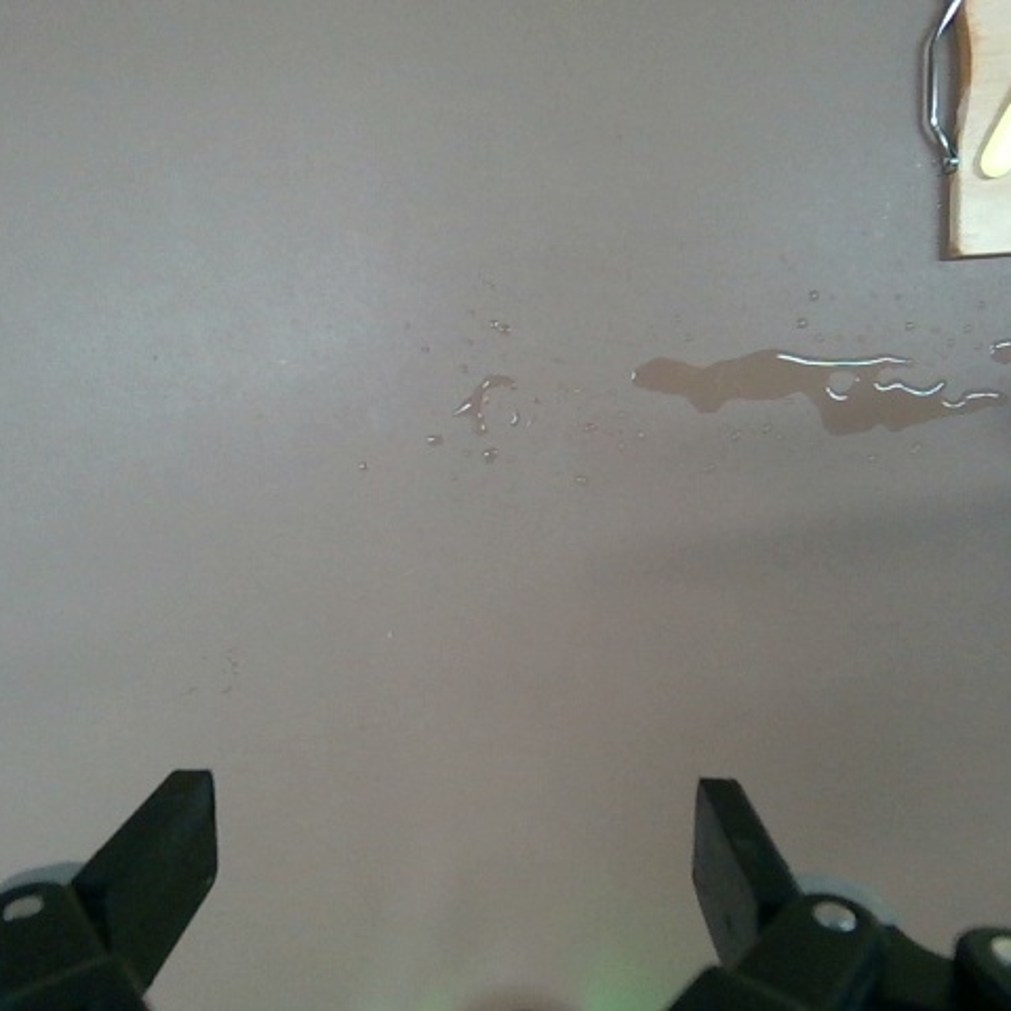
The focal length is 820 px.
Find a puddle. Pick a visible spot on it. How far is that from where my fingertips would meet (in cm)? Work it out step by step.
Where the fingertips would meet: at (456, 823), depth ≈ 16.4 cm
Puddle: at (849, 394), depth ≈ 60.4 cm
Ahead = object depth - fingertip depth = 60.4 - 16.4 = 44.0 cm
Right of the fingertips ≈ 26.4 cm
Down from the fingertips ≈ -15.1 cm
Total distance = sqrt(ahead^2 + right^2 + down^2) = sqrt(44.0^2 + 26.4^2 + (-15.1)^2) = 53.5 cm
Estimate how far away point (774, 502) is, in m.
0.620
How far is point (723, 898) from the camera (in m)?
0.131
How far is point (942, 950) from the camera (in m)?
0.661
